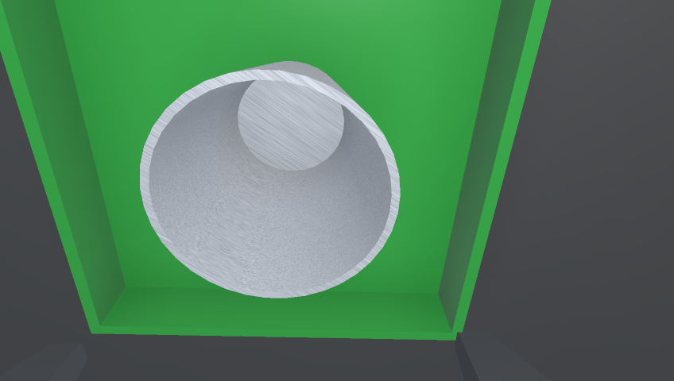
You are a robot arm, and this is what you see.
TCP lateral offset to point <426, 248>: 0.075 meters to the right
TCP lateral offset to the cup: 0.018 meters to the left
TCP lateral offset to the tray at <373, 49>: 0.036 meters to the right
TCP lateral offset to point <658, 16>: 0.177 meters to the right
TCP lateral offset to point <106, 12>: 0.091 meters to the left
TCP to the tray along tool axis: 0.146 meters
